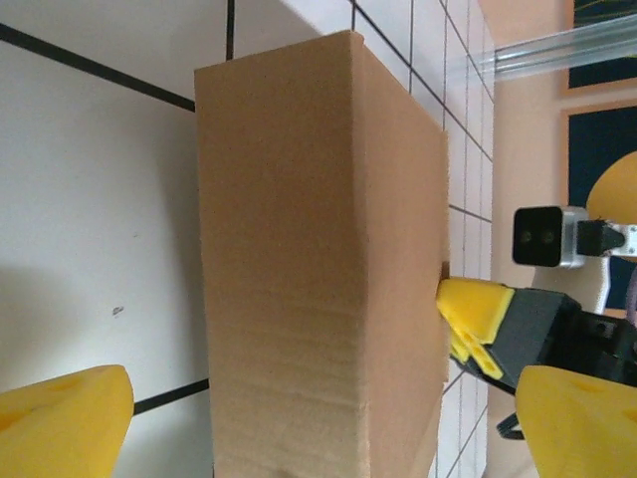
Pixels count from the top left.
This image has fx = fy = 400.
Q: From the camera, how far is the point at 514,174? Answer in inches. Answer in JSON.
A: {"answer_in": 26.2}
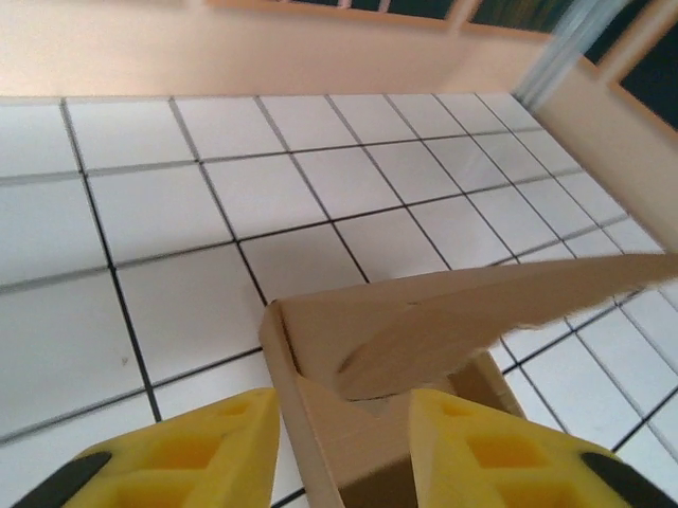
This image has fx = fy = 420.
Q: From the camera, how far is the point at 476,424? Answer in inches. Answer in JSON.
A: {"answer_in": 2.9}
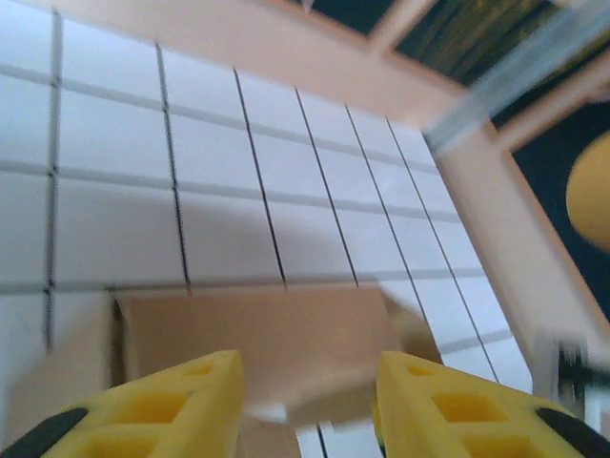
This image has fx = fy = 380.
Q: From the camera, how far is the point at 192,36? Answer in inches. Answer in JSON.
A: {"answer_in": 17.4}
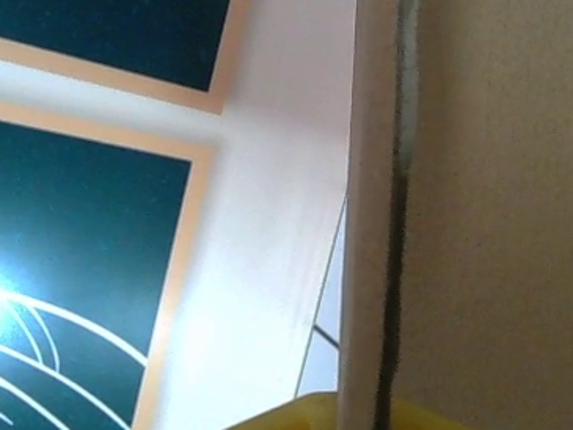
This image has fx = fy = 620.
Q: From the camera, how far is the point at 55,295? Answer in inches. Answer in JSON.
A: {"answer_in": 14.7}
